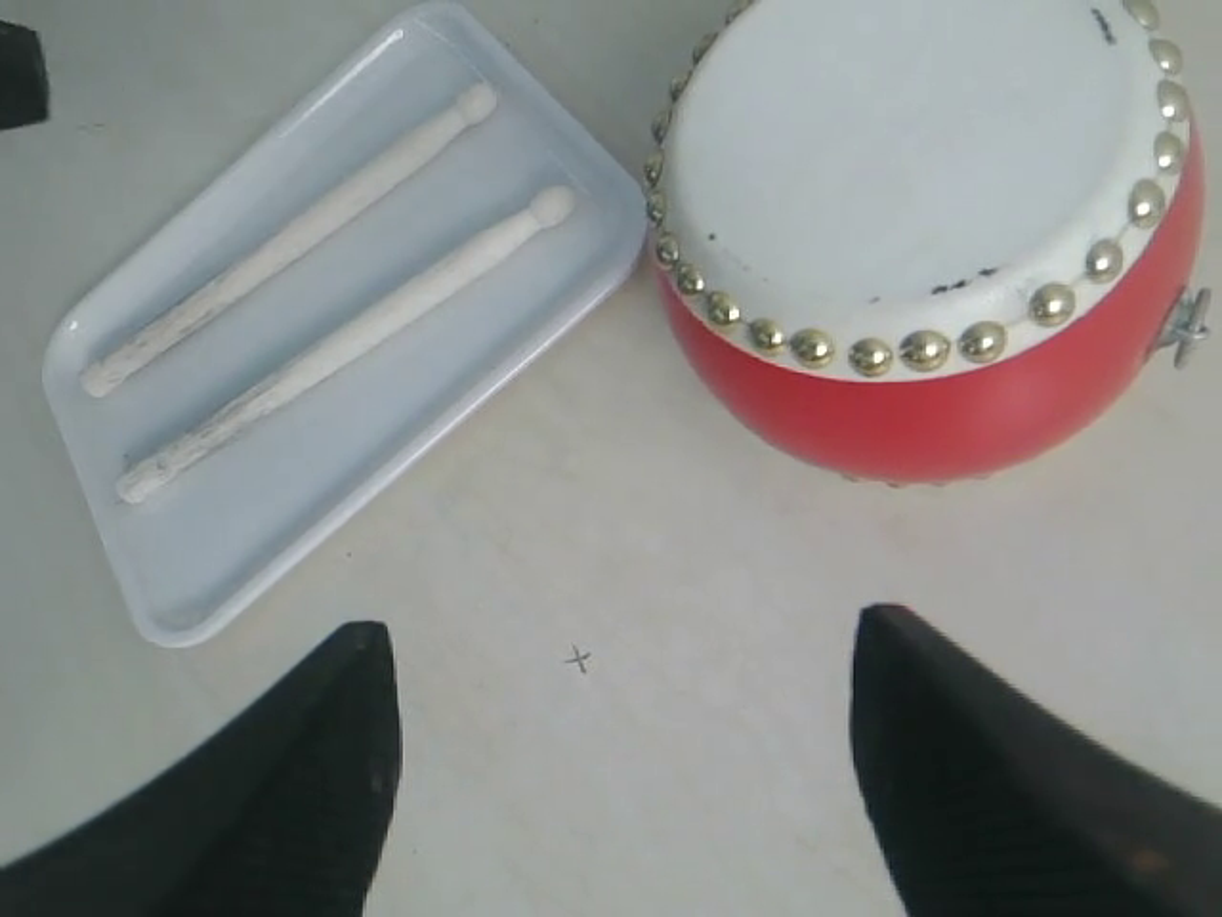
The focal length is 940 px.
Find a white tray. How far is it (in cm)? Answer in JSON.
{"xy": [193, 553], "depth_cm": 38.4}
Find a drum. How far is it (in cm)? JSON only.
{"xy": [927, 209], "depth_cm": 20.4}
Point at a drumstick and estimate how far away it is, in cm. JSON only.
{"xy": [434, 134], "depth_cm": 40.3}
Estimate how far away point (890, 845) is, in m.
0.108
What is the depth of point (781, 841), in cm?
26.9
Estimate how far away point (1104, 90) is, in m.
0.200
